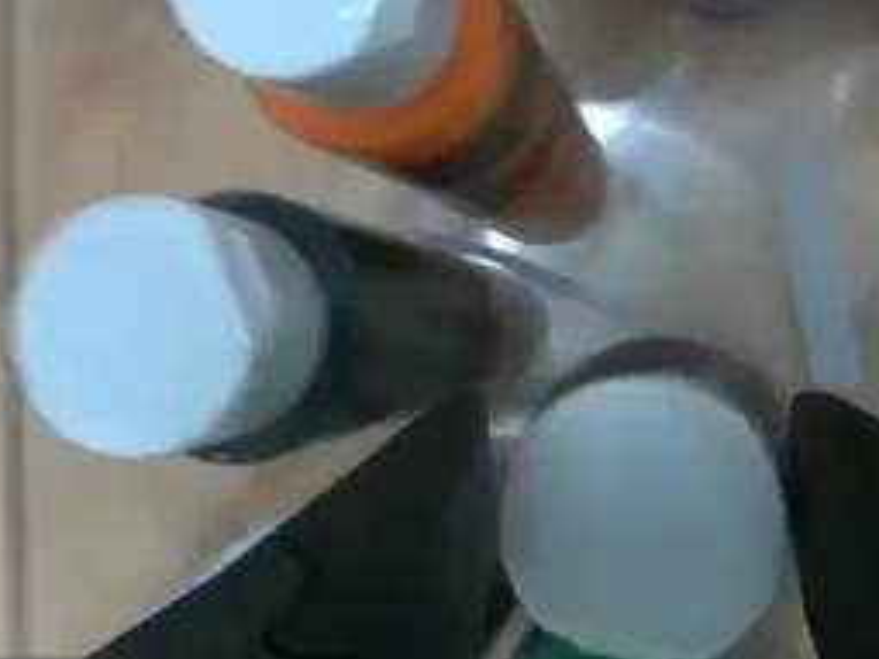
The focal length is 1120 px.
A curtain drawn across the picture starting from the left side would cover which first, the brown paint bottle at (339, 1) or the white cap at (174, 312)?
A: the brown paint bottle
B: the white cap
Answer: B
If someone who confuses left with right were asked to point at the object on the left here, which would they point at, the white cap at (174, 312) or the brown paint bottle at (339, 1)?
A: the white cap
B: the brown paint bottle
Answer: B
